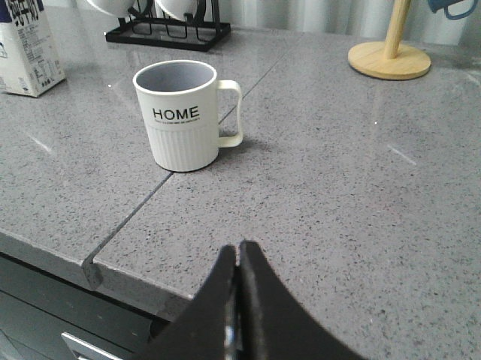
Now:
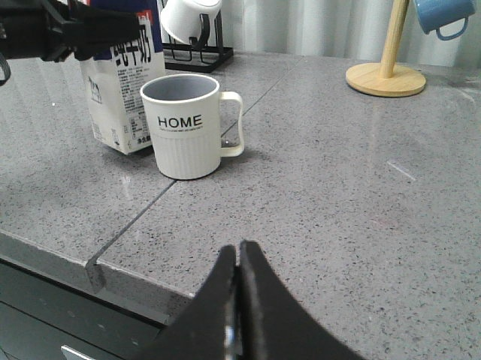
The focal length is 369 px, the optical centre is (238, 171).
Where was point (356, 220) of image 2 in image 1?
[358, 216]
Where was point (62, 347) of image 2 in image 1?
[63, 334]
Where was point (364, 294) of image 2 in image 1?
[365, 295]
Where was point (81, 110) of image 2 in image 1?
[73, 94]
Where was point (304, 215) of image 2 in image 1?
[305, 211]
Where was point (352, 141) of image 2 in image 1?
[353, 129]
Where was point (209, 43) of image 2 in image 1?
[205, 19]
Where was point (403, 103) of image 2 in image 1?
[407, 87]
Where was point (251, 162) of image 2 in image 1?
[250, 152]
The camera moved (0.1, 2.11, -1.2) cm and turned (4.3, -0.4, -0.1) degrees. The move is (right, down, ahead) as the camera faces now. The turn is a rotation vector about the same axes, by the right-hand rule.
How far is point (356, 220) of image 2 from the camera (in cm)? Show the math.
Match in image 1: (358, 216)
Lens distortion: small
Without the rotation = (358, 216) rotated by (-4.3, 0.4, 0.1) degrees = (362, 245)
Parallax in y = 245 - 220 = 25 px
Pixels from centre = 245 - 171 = 74 px
Depth = (focal length · move down - pixels from centre · move ahead) / parallax = (369 · 2.11 - 74 · (-1.2)) / 25 = (778.59 - (-88.8)) / 25 = 867.39 / 25 = 34.7 cm
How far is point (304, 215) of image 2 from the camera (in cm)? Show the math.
Match in image 1: (305, 211)
Lens distortion: small
Without the rotation = (305, 211) rotated by (-4.3, 0.4, 0.1) degrees = (308, 239)
Parallax in y = 239 - 215 = 24 px
Pixels from centre = 239 - 171 = 68 px
Depth = (focal length · move down - pixels from centre · move ahead) / parallax = (369 · 2.11 - 68 · (-1.2)) / 24 = (778.59 - (-81.6)) / 24 = 860.19 / 24 = 35.8 cm
